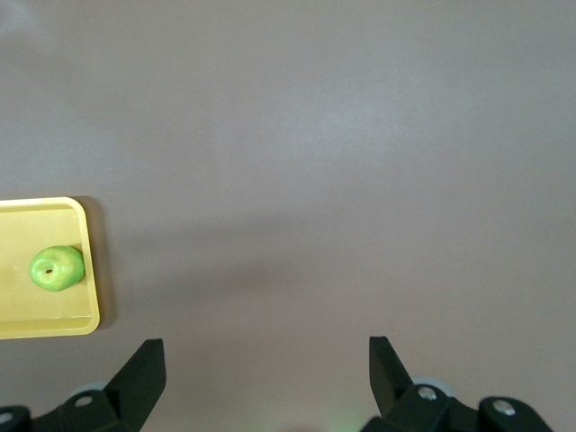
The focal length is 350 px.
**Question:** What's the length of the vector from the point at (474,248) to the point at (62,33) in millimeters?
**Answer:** My estimate is 836 mm.

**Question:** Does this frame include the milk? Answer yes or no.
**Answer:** No.

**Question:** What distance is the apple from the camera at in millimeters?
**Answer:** 601 mm from the camera.

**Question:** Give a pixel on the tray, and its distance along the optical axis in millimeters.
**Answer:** (36,217), 649 mm

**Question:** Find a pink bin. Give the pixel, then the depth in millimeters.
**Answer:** I don't see the pink bin anywhere in the frame.

